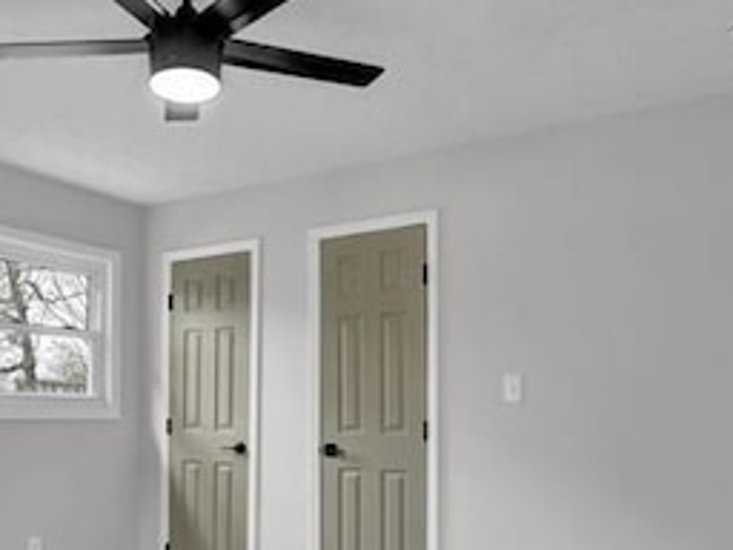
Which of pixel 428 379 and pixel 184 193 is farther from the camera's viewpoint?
pixel 184 193

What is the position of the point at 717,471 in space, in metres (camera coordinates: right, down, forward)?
(1.39, 0.81, 3.53)

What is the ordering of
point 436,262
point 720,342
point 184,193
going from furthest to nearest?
1. point 184,193
2. point 436,262
3. point 720,342

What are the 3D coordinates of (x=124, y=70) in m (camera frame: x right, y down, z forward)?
(-0.95, -0.77, 3.33)

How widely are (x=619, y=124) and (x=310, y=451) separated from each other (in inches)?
85.2

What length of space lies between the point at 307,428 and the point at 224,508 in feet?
2.48

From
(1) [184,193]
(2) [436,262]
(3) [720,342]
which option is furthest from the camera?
(1) [184,193]

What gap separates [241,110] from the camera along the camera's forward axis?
377 centimetres

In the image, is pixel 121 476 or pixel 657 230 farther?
pixel 121 476

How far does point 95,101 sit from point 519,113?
5.96ft

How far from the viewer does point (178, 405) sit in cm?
503

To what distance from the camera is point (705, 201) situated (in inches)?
148

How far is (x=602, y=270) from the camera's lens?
390 centimetres

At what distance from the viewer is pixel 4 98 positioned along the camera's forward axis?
11.7ft

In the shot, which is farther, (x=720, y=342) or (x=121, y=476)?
(x=121, y=476)

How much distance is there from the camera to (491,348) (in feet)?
13.5

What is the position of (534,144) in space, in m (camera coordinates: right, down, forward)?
(0.74, -0.57, 4.16)

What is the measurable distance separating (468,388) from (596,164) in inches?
45.0

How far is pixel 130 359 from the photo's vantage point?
515cm

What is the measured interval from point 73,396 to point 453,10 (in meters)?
3.11

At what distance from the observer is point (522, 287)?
407 cm

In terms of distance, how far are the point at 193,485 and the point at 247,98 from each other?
94.1 inches

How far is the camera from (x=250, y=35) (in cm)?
311
